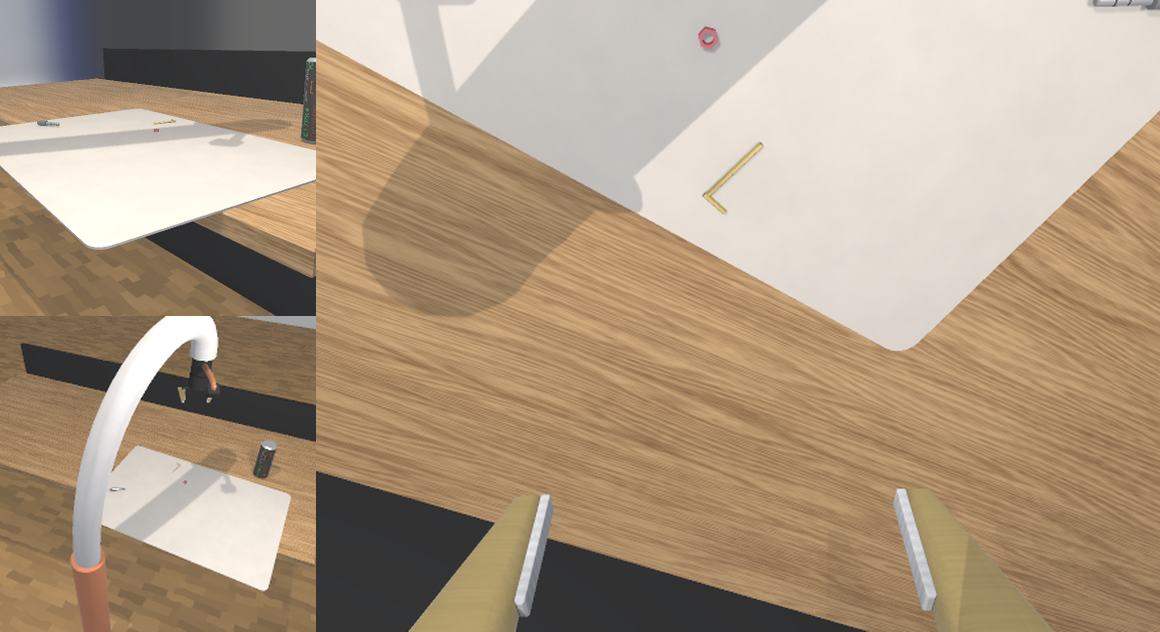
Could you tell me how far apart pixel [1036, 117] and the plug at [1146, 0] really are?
Roughly 75 mm
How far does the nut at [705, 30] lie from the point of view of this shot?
Roughly 361 mm
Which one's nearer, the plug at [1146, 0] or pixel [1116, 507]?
The plug at [1146, 0]
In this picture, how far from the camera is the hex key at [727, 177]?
Roughly 414 mm
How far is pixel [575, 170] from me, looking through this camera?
Roughly 409 mm
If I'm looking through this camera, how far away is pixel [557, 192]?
Roughly 419 mm
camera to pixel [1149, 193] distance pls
Roughly 444 mm
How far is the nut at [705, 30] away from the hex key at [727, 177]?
Roughly 86 mm
